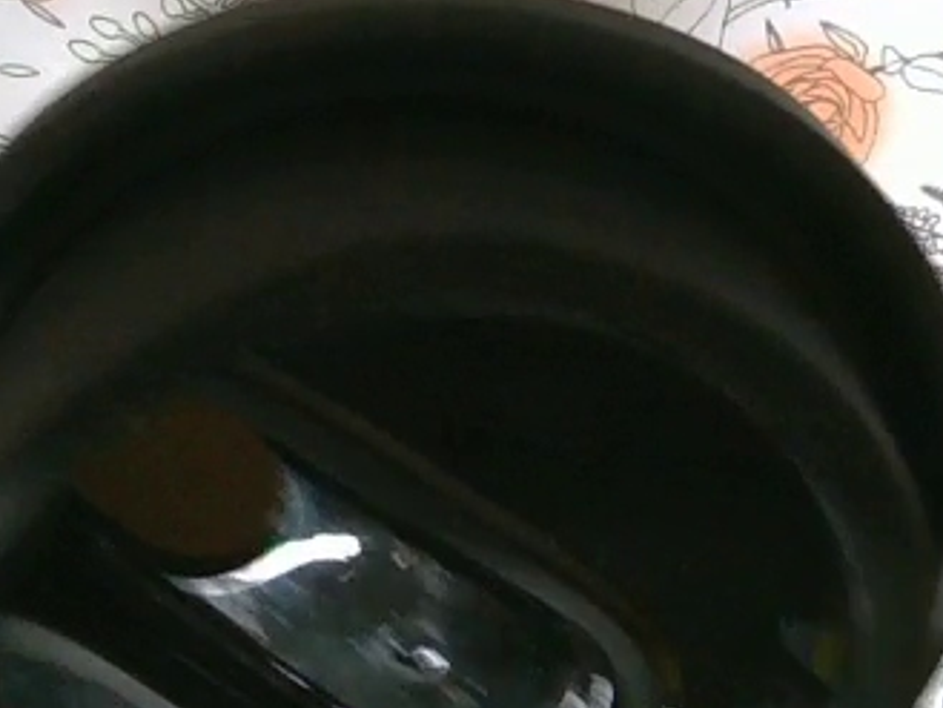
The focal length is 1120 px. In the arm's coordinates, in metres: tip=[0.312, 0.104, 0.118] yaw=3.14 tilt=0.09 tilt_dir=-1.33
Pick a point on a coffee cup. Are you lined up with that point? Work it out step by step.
Coffee cup: at (419, 460)
Where the gripper would land: (412, 604)
Error right in the picture ≈ 0.001 m
Error up in the picture ≈ 0.016 m
Picture right, in the arm's axes = (cos(yaw), sin(yaw)) = (cos(3.14), sin(3.14)) = (-1.000, 0.002)
Picture up, in the arm's axes = (-sin(yaw), cos(yaw)) = (-0.002, -1.000)
Move = error right × picture right + error up × picture up = 0.001 × (-1.000, 0.002) + 0.016 × (-0.002, -1.000) = (-0.001, -0.016) m
New position = tip + move = (0.312, 0.104) + (-0.001, -0.016) = (0.311, 0.088) m
Distance to move = √((-0.001)² + (-0.016)²) = 0.016 m
Lined up (within 0.02 m)? 0.016 < 0.02, so yes
